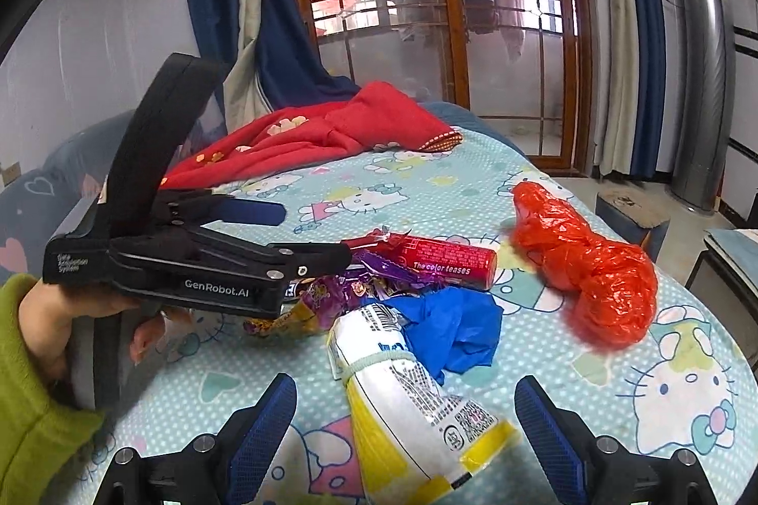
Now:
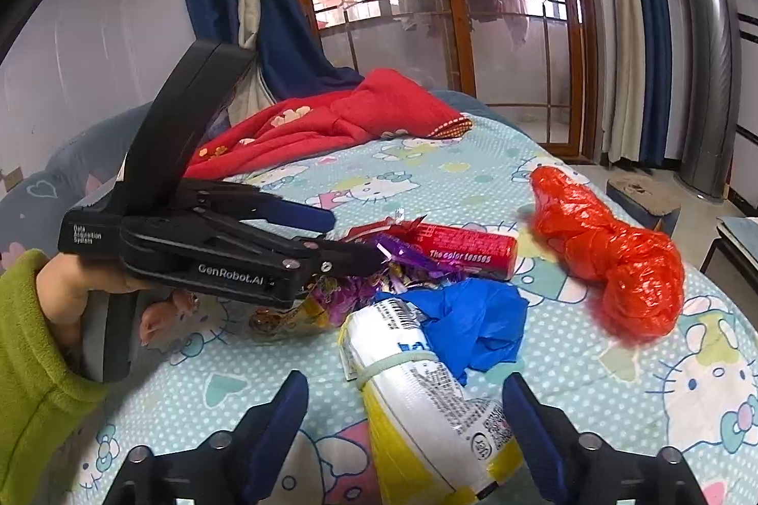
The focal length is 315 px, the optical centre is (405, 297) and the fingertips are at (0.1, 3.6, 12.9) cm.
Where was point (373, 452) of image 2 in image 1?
[356, 444]
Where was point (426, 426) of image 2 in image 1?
[403, 420]
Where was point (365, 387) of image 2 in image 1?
[349, 383]
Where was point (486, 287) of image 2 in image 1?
[463, 295]
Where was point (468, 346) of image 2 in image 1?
[445, 348]
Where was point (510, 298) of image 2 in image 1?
[485, 305]
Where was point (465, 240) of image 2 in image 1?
[446, 253]
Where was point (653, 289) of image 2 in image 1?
[623, 299]
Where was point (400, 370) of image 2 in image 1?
[380, 368]
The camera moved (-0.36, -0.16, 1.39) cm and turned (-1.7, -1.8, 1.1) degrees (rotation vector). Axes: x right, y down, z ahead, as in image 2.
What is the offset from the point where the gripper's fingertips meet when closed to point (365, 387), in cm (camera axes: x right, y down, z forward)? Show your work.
Same point in image 1: (349, 383)
Lens distortion: small
Without the rotation = (349, 383) rotated by (1.7, 1.8, -1.1) degrees = (361, 374)
Disparity in y = 374 - 387 = -13 px
Pixels from centre = 374 - 297 = 77 px
Depth = (focal length * move down - pixels from centre * move ahead) / disparity = (315 * (-0.16) - 77 * 1.39) / (-13) = (-50.4 - 107.03) / (-13) = -157.43 / (-13) = 12.1 cm
Right of the camera ≈ -1.6 cm
Down from the camera ≈ 3.6 cm
From the fingertips = (right, down, depth) - fingertips = (-1.6, 3.6, 12.1) - (0.1, 3.6, 12.9) = (-1.7, 0.0, -0.8) cm
Is that point where the fingertips would close? yes
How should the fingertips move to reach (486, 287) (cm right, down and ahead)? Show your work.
Same point in image 1: (463, 295)
Lens distortion: too large to triangulate
Depth by eye ≈ 14.4 cm
Right of the camera = (x - centre x) * depth / focal length = (486 - 405) * 14.4 / 315 = 3.7 cm
Down from the camera = (y - centre y) * depth / focal length = (287 - 297) * 14.4 / 315 = -0.5 cm
From the fingertips = (right, down, depth) - fingertips = (3.7, -0.5, 14.4) - (0.1, 3.6, 12.9) = (3.6, -4.1, 1.5) cm
Is that point where the fingertips would close? no
